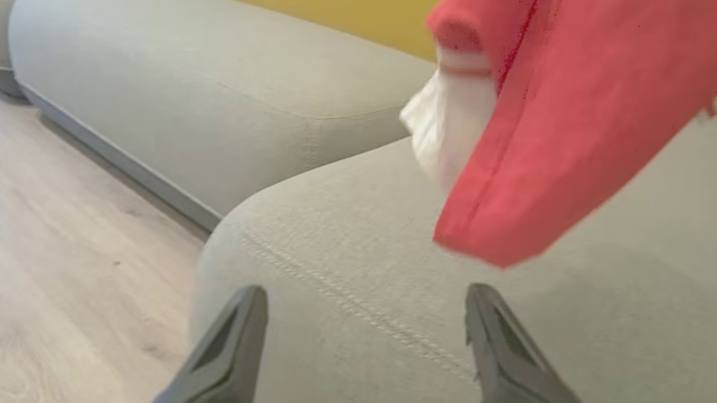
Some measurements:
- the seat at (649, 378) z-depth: 311mm
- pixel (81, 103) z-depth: 1179mm
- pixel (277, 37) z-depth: 1077mm
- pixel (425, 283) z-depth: 384mm
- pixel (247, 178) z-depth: 806mm
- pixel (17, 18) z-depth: 1349mm
